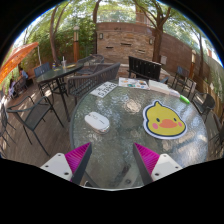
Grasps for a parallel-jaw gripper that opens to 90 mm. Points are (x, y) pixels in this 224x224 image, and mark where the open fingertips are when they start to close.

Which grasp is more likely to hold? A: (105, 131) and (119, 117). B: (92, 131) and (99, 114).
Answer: B

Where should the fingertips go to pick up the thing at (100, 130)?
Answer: [[86, 128], [105, 115]]

